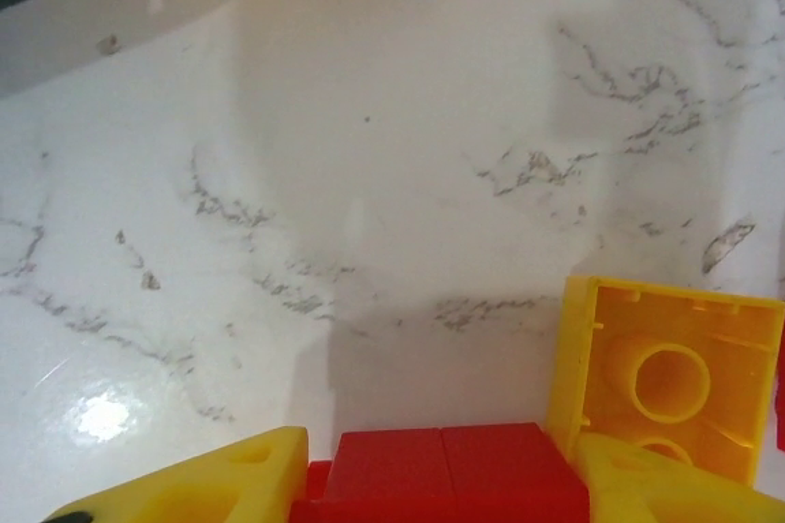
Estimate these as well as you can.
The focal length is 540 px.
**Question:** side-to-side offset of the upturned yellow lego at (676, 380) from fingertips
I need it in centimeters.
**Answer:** 4.1 cm right

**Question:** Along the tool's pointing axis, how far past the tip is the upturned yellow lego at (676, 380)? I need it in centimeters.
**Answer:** about 0.7 cm

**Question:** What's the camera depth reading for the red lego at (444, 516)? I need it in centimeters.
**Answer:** about 7.3 cm

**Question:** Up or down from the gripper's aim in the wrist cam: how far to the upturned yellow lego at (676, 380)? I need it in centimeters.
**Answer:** 1.4 cm up

